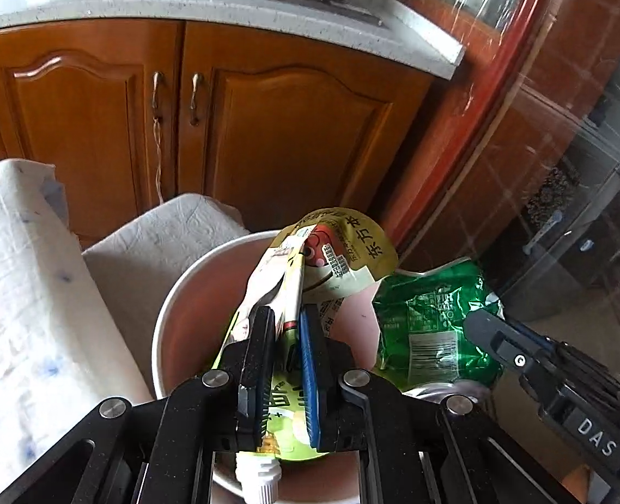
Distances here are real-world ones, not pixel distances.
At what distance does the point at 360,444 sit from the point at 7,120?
82.2cm

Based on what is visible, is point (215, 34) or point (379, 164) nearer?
point (215, 34)

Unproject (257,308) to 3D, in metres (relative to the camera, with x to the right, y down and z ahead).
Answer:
(-0.018, 0.019, 0.114)

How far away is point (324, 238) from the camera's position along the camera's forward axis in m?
0.132

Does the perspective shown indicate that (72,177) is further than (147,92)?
Yes

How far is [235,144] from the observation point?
24.40 inches

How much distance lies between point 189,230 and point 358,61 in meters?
0.403

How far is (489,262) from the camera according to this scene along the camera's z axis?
0.479m

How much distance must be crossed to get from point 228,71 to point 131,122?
214 millimetres

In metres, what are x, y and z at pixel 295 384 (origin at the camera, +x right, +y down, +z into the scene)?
(-0.004, 0.045, 0.107)

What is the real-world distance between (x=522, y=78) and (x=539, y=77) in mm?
32

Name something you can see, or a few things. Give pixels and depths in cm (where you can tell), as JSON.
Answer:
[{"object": "flattened yellow-green drink pouch", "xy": [331, 253], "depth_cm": 13.2}, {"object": "bin", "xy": [169, 307], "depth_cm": 19.3}, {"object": "can", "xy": [436, 323]}]

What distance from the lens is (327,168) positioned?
0.691 m

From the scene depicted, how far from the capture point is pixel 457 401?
0.069 meters

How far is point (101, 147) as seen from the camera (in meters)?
0.569

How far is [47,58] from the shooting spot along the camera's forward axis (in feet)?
1.268

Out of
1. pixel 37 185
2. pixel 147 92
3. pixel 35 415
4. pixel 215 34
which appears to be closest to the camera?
pixel 35 415

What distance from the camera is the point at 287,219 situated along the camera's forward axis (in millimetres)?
807
